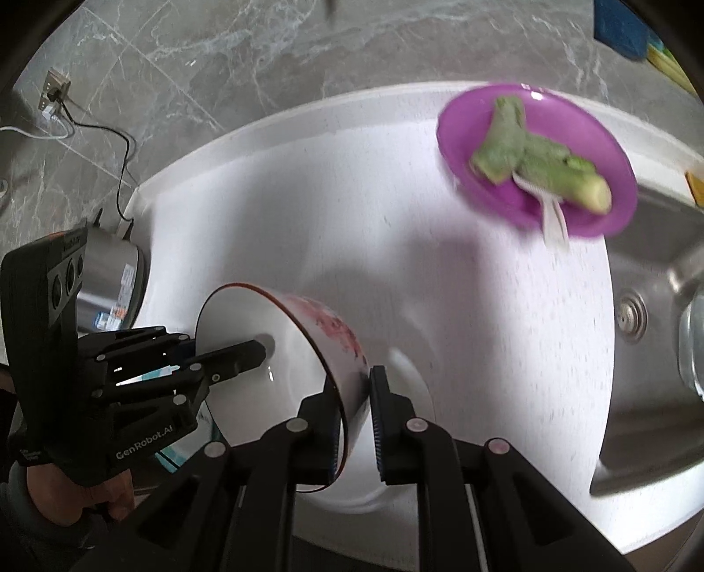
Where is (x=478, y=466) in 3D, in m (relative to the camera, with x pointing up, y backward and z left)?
(-0.045, -0.058, -0.035)

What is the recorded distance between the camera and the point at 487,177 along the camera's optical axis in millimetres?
228

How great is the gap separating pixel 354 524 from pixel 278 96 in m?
0.600

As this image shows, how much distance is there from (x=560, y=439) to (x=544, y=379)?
7.2cm

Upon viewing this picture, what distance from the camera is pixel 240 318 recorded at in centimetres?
15.0

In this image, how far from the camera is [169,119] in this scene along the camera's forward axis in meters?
0.346

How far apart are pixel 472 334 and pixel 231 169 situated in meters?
0.522

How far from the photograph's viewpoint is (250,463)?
0.060 m

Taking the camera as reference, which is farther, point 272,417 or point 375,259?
point 375,259

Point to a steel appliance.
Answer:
(110, 277)

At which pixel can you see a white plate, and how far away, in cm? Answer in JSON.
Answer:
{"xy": [409, 379], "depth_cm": 25.9}

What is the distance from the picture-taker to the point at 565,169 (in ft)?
0.615

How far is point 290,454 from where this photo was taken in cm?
6.3

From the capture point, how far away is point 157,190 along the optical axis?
22.30 inches

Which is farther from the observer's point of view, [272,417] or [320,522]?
[320,522]

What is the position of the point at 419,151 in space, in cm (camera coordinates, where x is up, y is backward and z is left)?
(20.7, -32.2, -9.4)

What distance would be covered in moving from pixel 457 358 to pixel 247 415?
198 mm

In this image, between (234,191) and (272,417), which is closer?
(272,417)

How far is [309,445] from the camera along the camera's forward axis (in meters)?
0.069

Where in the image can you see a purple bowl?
(572, 132)

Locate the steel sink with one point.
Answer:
(651,317)
